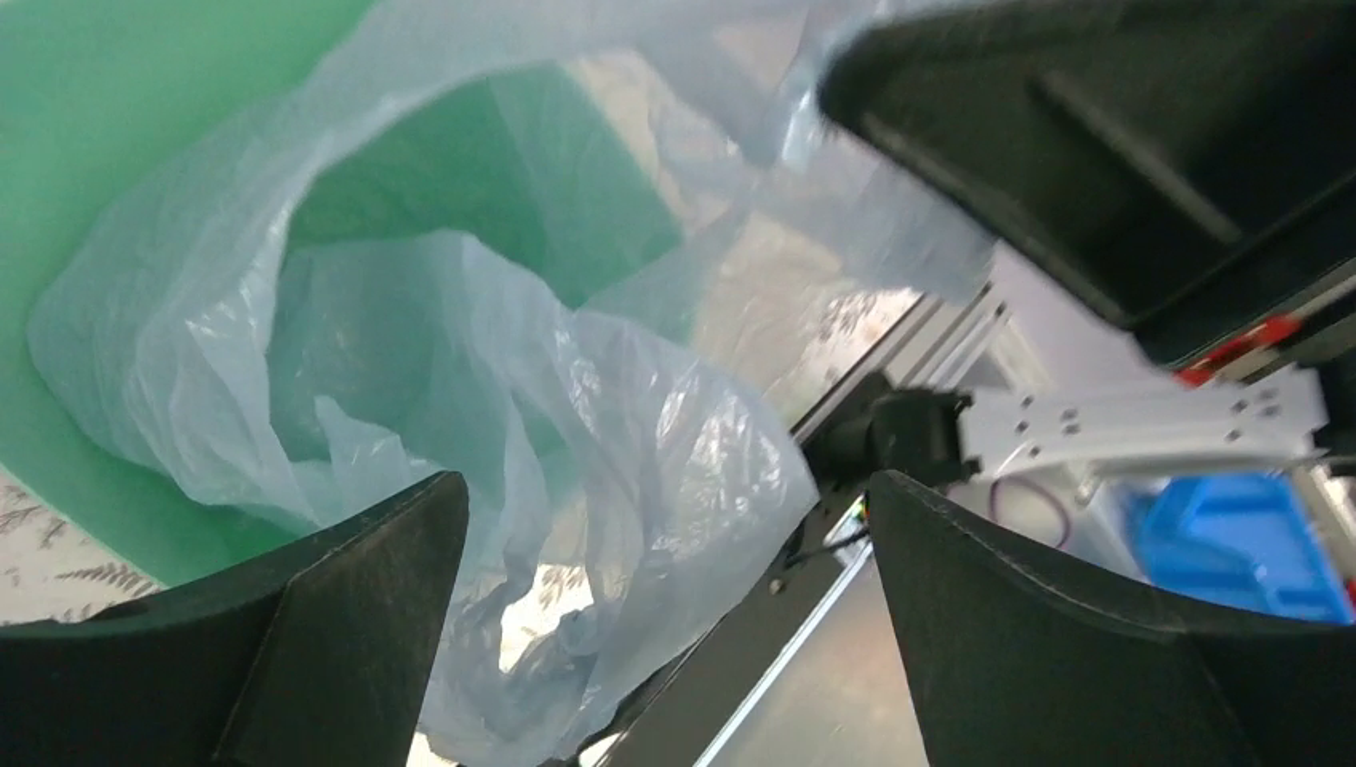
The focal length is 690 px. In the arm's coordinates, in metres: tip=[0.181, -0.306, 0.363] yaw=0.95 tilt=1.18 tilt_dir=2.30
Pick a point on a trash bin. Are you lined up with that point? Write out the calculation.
Trash bin: at (128, 72)
Where the gripper would land if lowered straight down: (421, 535)
Gap right in the picture ≈ -0.140 m
Gap up in the picture ≈ 0.142 m
Picture right, in the arm's axes = (cos(yaw), sin(yaw)) = (cos(0.95), sin(0.95)) = (0.582, 0.813)
Picture up, in the arm's axes = (-sin(yaw), cos(yaw)) = (-0.813, 0.582)
Move = gap right × picture right + gap up × picture up = -0.140 × (0.582, 0.813) + 0.142 × (-0.813, 0.582) = (-0.197, -0.031) m
Goal = tip + move = (0.181, -0.306) + (-0.197, -0.031) = (-0.016, -0.337) m
Distance to move = √((-0.197)² + (-0.031)²) = 0.199 m
Lined up (within 0.02 m)? 0.199 ≥ 0.02, so no
